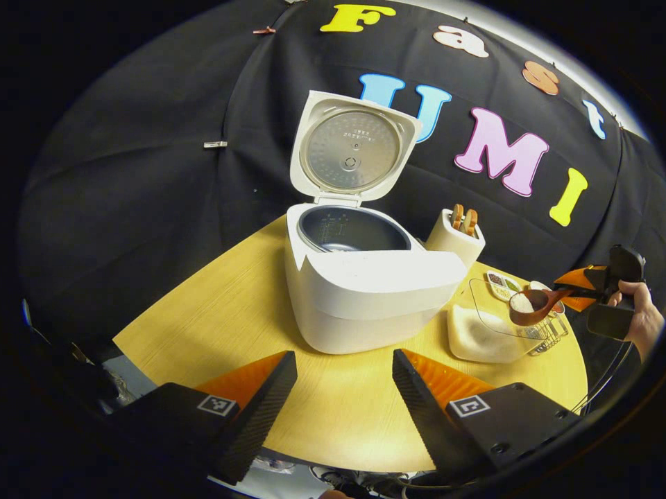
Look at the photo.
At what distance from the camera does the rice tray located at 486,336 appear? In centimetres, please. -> 32.4 centimetres.
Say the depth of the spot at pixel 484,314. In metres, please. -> 0.399 metres.
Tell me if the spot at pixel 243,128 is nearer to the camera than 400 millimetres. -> No.
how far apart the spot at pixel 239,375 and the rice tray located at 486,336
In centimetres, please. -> 43.2 centimetres.
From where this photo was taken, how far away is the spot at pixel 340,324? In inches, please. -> 9.4 inches.
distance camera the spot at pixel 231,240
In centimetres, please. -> 92.5 centimetres.
